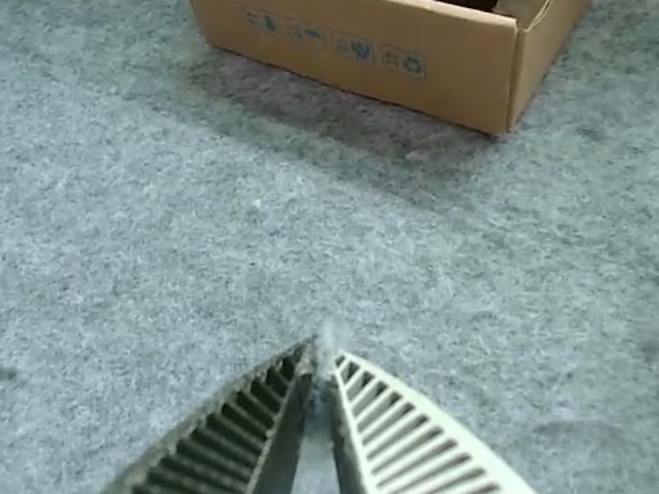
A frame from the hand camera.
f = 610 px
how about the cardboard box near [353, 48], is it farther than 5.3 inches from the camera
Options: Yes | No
Yes
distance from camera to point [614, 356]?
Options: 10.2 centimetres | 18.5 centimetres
18.5 centimetres
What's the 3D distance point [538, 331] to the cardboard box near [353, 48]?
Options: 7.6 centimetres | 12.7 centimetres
12.7 centimetres
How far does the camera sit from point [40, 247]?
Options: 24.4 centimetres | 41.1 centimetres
24.4 centimetres
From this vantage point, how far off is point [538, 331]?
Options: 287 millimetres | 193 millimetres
193 millimetres
